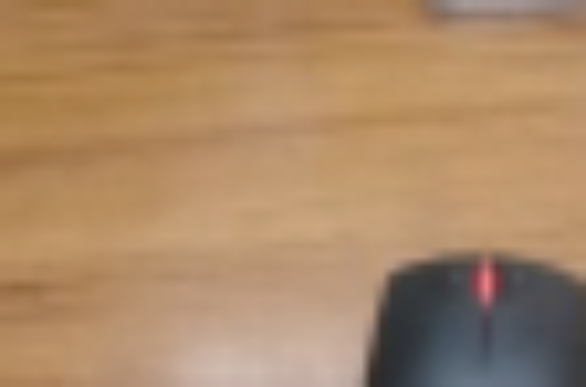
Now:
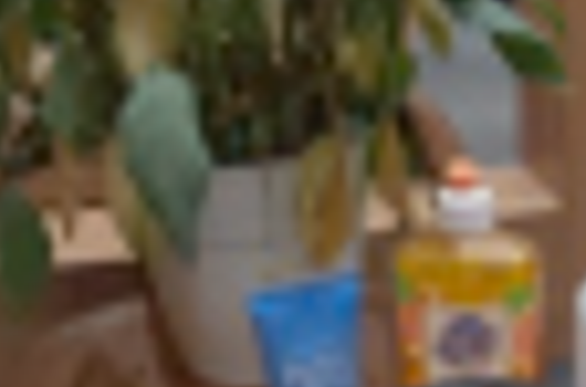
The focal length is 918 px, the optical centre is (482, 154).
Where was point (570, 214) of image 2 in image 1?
out of view
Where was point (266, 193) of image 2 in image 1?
out of view
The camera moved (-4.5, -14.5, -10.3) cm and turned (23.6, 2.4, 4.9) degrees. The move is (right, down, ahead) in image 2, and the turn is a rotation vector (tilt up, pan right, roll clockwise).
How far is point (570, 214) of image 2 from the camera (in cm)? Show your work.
Match in image 1: out of view, so can't triangulate
Depth by eye ≈ 169.4 cm
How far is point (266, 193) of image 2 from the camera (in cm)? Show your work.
Match in image 1: out of view, so can't triangulate
Depth by eye ≈ 90.1 cm
